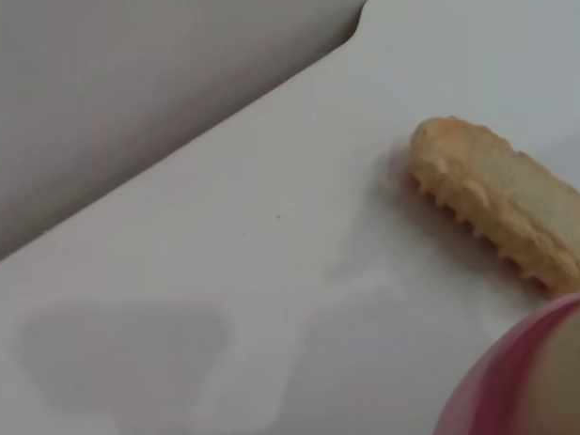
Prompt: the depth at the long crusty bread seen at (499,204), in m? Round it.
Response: Around 0.33 m.

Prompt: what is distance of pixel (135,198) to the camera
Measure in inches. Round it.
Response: I'd say 14 in.

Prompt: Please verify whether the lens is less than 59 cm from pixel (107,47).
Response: yes

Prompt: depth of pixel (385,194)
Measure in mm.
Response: It's 369 mm away.

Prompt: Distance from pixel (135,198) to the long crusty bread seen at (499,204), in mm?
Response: approx 215 mm

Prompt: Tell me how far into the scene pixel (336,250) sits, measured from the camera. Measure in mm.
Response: Close to 344 mm.

